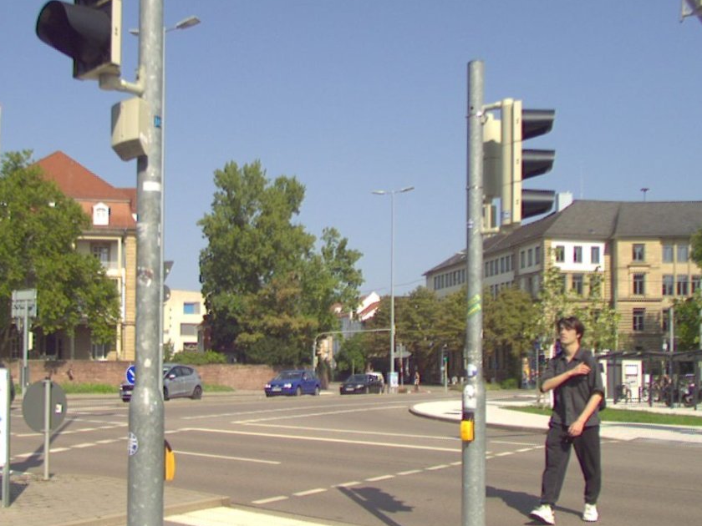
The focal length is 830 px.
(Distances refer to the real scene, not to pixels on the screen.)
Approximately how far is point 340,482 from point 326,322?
231ft

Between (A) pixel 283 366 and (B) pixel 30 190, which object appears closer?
(B) pixel 30 190

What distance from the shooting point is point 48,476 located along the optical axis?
10.2m

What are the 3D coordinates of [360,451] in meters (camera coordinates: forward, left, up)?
(13.47, -0.15, -2.95)

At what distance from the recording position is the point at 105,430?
55.2 feet

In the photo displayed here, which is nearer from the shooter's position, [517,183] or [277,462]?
[517,183]

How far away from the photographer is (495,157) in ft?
20.6

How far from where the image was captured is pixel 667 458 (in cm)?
1315

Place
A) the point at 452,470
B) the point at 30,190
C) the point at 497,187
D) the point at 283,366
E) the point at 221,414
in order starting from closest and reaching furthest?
the point at 497,187
the point at 452,470
the point at 221,414
the point at 30,190
the point at 283,366

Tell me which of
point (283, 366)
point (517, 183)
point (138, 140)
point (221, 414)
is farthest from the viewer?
point (283, 366)

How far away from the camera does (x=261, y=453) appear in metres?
13.1

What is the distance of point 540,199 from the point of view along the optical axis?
5.82 meters

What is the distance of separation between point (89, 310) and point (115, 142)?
66614 millimetres

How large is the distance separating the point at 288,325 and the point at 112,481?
219 feet

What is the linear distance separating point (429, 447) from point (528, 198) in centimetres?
922

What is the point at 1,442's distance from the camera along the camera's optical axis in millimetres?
7035

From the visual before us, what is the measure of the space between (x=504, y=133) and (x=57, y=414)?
5.78m

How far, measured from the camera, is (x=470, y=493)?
9.47 m

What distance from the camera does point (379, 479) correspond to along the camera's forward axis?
33.9 ft

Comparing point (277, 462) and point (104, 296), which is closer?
point (277, 462)

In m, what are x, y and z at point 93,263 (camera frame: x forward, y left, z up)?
(67.38, 21.42, 0.14)

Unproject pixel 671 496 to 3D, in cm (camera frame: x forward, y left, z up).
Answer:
(939, -334, -243)

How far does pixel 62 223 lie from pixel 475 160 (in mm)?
62326
